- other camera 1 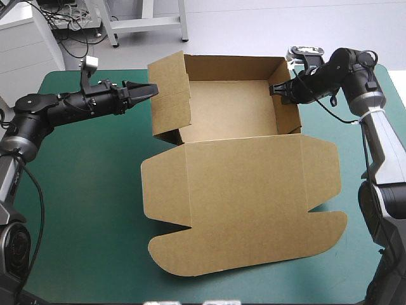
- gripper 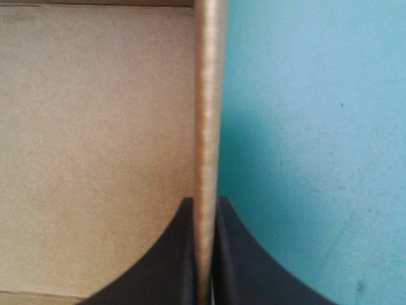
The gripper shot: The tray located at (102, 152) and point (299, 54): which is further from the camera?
point (299, 54)
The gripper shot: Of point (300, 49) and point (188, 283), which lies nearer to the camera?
point (188, 283)
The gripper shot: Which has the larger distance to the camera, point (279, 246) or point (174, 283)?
point (279, 246)
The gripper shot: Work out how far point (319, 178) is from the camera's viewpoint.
around 0.268 m
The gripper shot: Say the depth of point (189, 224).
around 0.096 m
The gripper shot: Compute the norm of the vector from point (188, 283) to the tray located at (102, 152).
around 0.122 m
